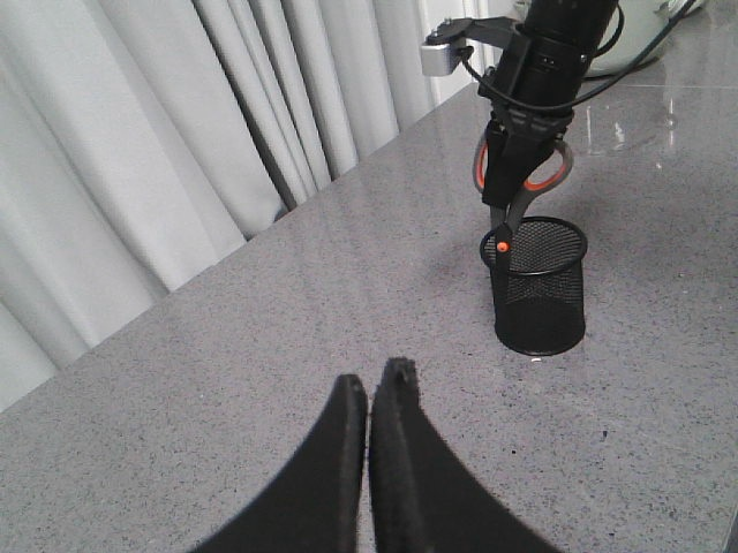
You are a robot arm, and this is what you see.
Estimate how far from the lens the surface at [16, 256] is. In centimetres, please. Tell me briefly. In camera coordinates, the surface at [16, 256] has a depth of 59.4 centimetres.
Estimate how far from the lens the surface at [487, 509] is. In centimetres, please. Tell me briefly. In camera coordinates, the surface at [487, 509] has a depth of 7.0 centimetres.
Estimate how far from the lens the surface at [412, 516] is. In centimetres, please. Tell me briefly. In camera coordinates, the surface at [412, 516] has a depth of 6.7 centimetres.
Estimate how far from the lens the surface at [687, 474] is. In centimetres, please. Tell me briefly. In camera coordinates, the surface at [687, 474] has a depth of 39.5 centimetres.
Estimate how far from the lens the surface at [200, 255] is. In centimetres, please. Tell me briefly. In camera coordinates, the surface at [200, 255] has a depth of 74.3 centimetres.
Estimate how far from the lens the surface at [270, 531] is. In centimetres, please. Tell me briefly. In camera coordinates, the surface at [270, 531] has a depth of 6.3 centimetres.
